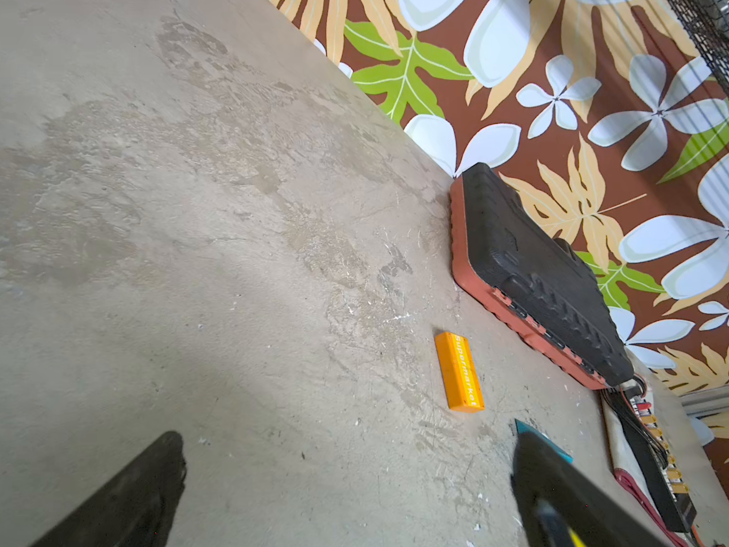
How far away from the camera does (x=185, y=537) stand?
13.4 centimetres

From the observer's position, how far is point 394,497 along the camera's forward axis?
204 mm

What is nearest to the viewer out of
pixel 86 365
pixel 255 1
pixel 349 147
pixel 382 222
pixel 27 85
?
pixel 86 365

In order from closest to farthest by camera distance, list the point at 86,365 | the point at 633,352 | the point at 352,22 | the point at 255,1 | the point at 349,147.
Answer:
1. the point at 86,365
2. the point at 349,147
3. the point at 255,1
4. the point at 352,22
5. the point at 633,352

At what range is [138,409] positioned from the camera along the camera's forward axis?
14.3cm

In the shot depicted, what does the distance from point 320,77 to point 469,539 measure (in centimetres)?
44.5

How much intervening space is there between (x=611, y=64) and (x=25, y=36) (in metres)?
0.583

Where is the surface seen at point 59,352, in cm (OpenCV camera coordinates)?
(-12.8, 3.1, 13.4)

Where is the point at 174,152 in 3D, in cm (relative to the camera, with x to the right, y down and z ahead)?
(-12.8, -7.6, 21.6)

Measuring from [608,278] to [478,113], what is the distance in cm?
38.1

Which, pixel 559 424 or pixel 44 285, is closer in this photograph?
pixel 44 285

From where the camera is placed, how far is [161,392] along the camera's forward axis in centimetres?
15.1

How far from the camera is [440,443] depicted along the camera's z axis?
9.75 inches

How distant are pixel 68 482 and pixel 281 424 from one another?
88 mm

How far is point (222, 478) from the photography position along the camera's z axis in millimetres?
151

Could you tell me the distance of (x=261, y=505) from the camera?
0.514 feet

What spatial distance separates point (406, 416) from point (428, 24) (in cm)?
45.3

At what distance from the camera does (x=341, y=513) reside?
0.589 feet

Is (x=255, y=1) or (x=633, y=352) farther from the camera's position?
(x=633, y=352)

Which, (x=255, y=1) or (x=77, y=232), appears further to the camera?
(x=255, y=1)

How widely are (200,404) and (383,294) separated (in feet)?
0.536

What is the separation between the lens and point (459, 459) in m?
0.252

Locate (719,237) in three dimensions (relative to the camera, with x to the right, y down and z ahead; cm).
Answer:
(55.1, -5.4, 54.6)
